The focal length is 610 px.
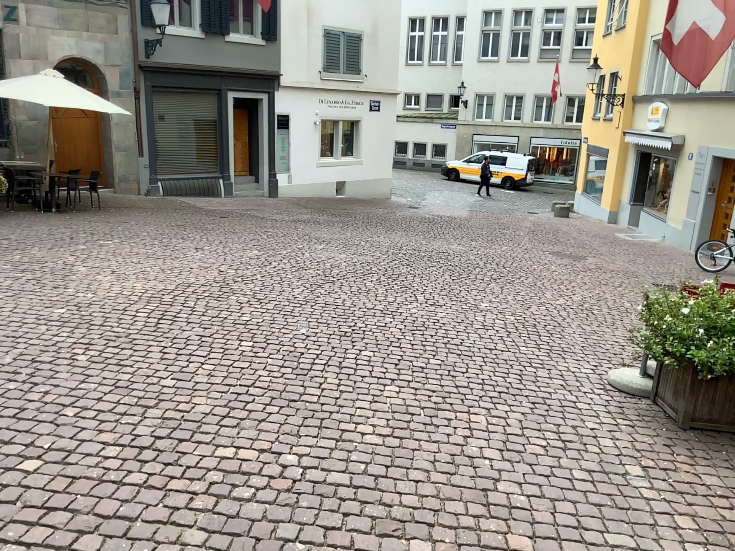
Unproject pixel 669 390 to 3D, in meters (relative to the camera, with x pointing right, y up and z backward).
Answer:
(2.04, -0.76, -4.06)

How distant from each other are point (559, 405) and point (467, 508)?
157 cm

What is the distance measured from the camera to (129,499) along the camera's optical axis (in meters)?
2.51

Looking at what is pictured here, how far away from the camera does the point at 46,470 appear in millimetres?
2664

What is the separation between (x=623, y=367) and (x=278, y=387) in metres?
2.75

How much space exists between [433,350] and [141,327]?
7.59ft

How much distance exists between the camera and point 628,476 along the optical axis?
10.2 feet

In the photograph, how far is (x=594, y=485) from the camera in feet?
9.75

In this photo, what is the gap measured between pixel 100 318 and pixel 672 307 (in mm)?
4231

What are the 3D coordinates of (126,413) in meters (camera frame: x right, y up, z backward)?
(-1.26, -0.74, -3.29)

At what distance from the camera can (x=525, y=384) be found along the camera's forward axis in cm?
432

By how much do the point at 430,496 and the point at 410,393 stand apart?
1.25 metres

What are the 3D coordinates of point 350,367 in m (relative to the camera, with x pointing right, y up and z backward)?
(-0.08, -0.65, -4.33)

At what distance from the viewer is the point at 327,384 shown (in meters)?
3.97

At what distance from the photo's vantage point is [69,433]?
301 centimetres

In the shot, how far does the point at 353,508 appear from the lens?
2.59 meters

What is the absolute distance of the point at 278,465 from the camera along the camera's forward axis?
2.89 metres
